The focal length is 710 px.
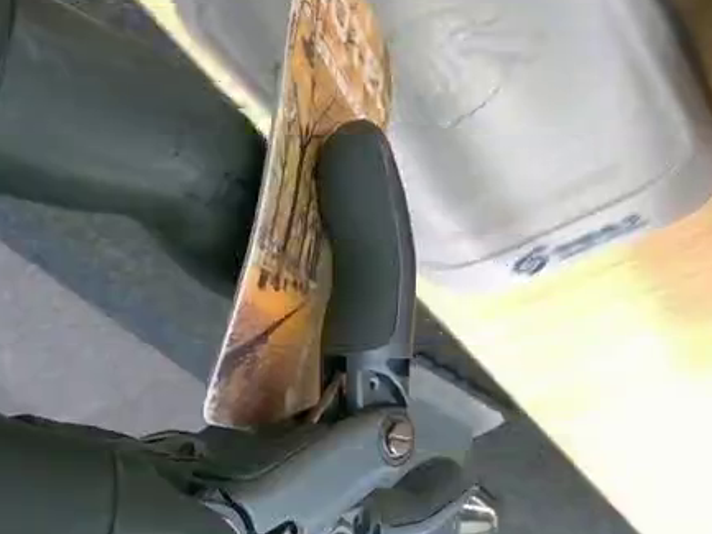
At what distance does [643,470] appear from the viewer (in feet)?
1.035

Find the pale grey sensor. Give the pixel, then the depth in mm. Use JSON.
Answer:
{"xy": [523, 81], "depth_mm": 163}

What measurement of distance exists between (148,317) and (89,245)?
0.213 m

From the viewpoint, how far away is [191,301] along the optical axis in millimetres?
1415

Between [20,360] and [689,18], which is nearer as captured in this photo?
[689,18]

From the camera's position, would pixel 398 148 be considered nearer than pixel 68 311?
Yes

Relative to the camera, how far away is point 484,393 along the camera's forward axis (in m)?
1.503

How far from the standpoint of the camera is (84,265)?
1.384m

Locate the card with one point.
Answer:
(293, 212)

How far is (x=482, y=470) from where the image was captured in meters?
1.711

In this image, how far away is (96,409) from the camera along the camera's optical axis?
1765mm

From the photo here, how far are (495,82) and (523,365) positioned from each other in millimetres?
138

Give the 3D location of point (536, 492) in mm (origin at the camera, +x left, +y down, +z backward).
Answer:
(-444, 557, -1750)

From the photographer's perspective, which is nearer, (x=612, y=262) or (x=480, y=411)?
(x=612, y=262)

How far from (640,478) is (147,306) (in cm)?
125.6

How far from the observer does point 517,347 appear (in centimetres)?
26.5

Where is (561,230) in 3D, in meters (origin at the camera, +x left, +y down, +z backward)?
(-0.055, -0.010, -0.194)

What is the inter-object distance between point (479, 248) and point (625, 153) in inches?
1.79

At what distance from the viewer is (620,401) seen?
0.926 ft
